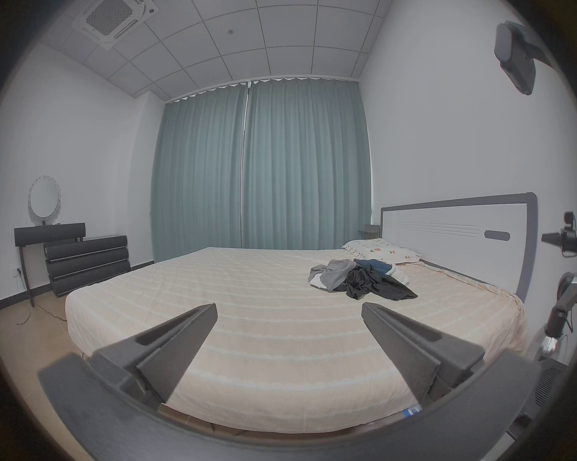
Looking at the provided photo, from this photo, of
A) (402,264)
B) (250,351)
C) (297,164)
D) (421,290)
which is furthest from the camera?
(297,164)

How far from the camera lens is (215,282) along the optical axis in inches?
28.26

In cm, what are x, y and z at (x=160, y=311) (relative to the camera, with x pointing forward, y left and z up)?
(41.4, 45.4, -28.7)

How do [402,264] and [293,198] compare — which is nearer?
[402,264]

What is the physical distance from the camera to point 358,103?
5.736ft

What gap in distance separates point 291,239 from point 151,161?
2607 millimetres

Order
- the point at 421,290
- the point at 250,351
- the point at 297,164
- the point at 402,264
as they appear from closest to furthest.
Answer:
the point at 250,351 → the point at 421,290 → the point at 402,264 → the point at 297,164

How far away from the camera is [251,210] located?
1942 millimetres

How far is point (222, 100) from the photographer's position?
1.837 meters

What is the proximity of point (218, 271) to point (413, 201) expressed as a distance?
1.554m

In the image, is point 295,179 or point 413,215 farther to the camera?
point 295,179

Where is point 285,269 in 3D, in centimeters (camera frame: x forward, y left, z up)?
(97.5, 1.2, -24.7)

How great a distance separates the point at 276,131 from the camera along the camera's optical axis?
184.4 centimetres

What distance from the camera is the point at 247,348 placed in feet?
1.070

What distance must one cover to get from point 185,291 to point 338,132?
2299mm

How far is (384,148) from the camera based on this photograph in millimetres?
1441

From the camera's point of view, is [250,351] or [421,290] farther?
[421,290]

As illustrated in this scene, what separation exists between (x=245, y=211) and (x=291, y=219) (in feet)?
1.990

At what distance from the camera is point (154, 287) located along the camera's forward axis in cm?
57.1

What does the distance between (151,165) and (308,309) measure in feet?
9.892

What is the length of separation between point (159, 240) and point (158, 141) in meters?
1.691

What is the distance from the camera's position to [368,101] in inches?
61.49

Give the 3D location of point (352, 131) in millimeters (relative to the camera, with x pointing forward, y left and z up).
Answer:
(1799, -871, 1338)
